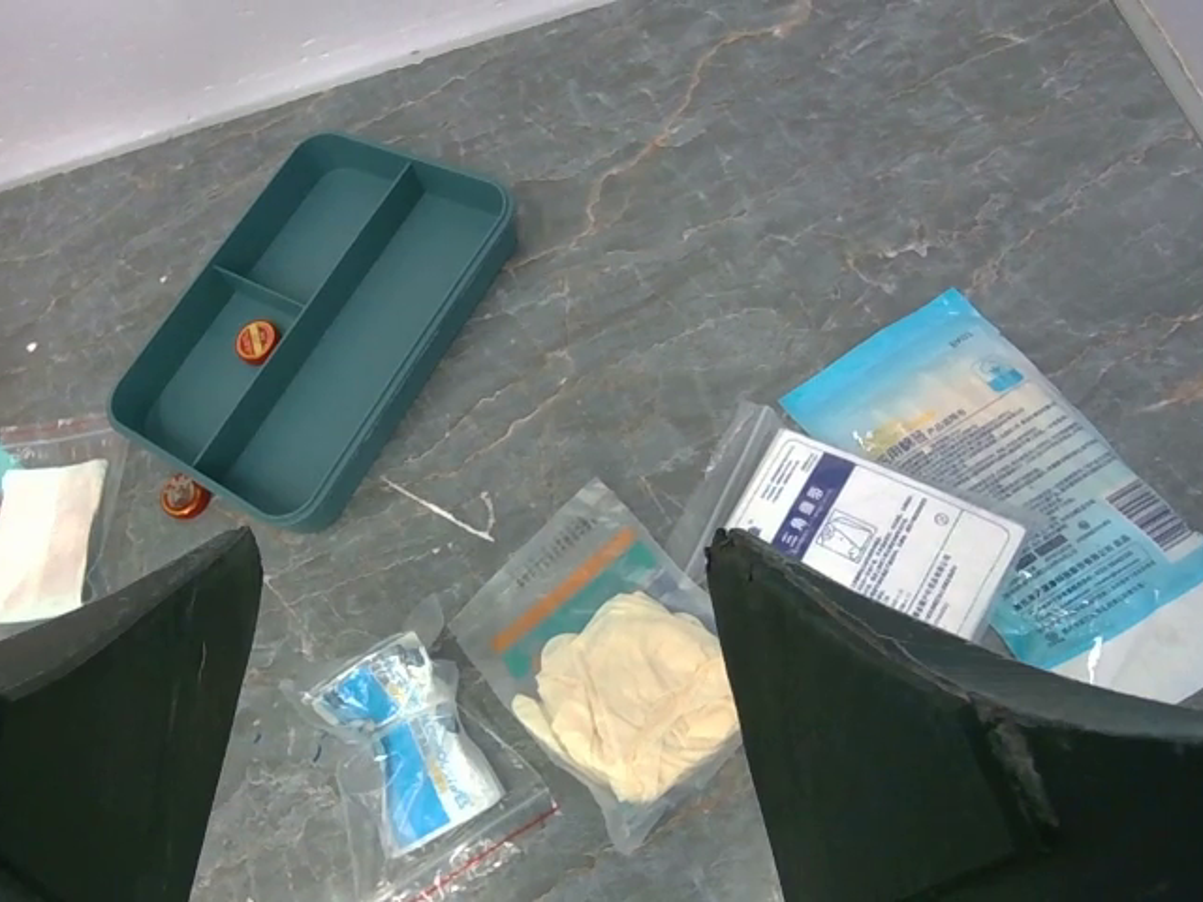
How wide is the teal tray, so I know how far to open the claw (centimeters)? about 21.5 centimetres
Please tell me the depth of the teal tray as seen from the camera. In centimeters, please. about 45.3 centimetres
